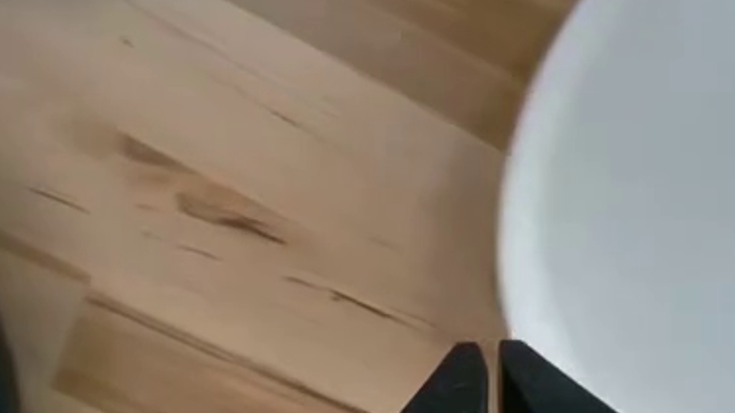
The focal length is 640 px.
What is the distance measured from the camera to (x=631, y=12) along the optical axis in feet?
0.478

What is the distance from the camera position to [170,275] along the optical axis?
0.192 m

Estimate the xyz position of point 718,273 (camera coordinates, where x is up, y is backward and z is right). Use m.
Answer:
(-0.018, -0.162, 0.094)

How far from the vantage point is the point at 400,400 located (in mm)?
191

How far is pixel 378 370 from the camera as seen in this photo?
0.622ft

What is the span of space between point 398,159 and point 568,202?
46 millimetres

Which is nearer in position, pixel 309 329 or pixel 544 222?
pixel 544 222

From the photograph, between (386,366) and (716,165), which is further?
(386,366)

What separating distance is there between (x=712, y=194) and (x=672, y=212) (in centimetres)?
1.1

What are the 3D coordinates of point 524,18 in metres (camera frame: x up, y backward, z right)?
(0.046, -0.159, 0.039)

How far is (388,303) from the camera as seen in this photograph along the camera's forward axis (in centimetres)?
18.4

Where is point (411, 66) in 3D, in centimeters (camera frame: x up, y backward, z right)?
(3.5, -16.6, 1.2)

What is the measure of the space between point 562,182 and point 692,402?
7.6cm

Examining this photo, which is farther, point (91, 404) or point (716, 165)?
point (91, 404)

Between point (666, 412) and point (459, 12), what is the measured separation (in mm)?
123

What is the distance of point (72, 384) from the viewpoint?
0.680ft

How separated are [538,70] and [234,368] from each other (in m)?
0.124

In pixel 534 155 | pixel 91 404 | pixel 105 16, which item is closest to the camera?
pixel 534 155

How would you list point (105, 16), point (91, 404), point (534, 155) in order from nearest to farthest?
point (534, 155) < point (105, 16) < point (91, 404)

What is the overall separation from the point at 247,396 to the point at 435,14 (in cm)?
12.5

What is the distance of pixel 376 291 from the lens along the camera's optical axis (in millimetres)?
183

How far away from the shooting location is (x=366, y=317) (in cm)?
18.6

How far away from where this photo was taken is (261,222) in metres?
0.183
